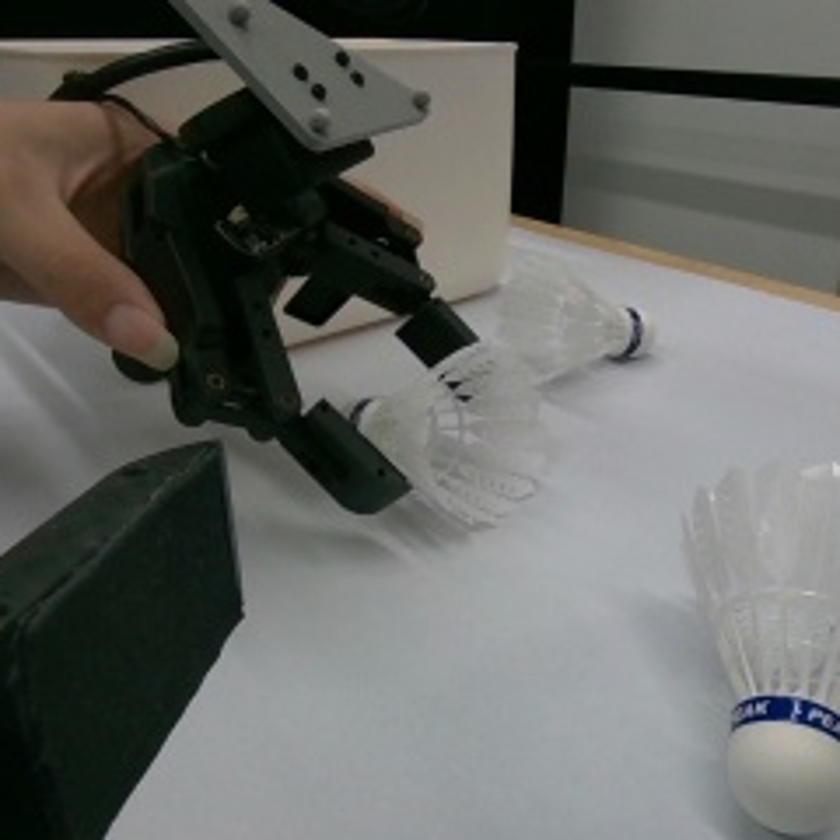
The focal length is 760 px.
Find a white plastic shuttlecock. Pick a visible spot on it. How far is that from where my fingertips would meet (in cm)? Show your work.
Where the fingertips would meet: pixel (583, 463), depth ≈ 11.2 cm
White plastic shuttlecock: pixel (799, 533), depth ≈ 18.5 cm
Ahead = object depth − fingertip depth = 18.5 − 11.2 = 7.3 cm
Right of the fingertips ≈ 5.9 cm
Down from the fingertips ≈ 2.1 cm
Total distance = √(ahead² + right² + down²) = √(7.3² + 5.9² + 2.1²) = 9.6 cm
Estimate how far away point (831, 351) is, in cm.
41.3
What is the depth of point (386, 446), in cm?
26.9
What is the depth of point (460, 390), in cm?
26.7
